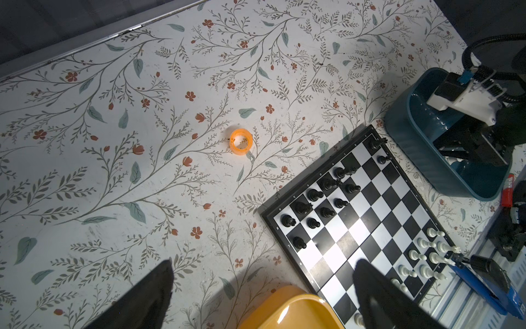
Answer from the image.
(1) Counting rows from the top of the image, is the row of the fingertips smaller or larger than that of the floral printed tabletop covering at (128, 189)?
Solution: The row number is larger for the fingertips.
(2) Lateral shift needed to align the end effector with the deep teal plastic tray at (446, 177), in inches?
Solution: Taken left-right from the claw, the deep teal plastic tray at (446, 177) is located 13.9 in to the right.
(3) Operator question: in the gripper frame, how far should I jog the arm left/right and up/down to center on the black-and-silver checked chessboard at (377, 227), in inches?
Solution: The alignment correction needed for the black-and-silver checked chessboard at (377, 227) in the tool frame is 8.2 in to the right and 6.2 in down.
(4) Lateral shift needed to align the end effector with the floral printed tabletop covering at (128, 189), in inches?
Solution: Taken left-right from the claw, the floral printed tabletop covering at (128, 189) is located 7.8 in to the left.
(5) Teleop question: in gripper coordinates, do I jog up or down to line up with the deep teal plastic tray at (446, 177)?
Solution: To aim directly at the deep teal plastic tray at (446, 177), the end effector must shift, in its own frame, down.
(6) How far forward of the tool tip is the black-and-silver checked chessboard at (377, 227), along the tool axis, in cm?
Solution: Projected onto the approach axis, the distance from the fingertips to the black-and-silver checked chessboard at (377, 227) comes to 18.6 cm.
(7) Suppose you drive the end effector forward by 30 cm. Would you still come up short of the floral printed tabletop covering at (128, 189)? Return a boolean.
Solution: false
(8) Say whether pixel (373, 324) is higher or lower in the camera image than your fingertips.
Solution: In the camera image, pixel (373, 324) appears lower than the fingertips.
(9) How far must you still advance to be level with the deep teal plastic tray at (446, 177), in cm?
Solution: The along-axis distance from the fingertips to the deep teal plastic tray at (446, 177) works out to 23.8 cm.
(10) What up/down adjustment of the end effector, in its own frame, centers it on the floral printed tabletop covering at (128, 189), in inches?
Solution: In gripper coordinates, the vertical correction needed to align with the floral printed tabletop covering at (128, 189) is 2.6 in down.
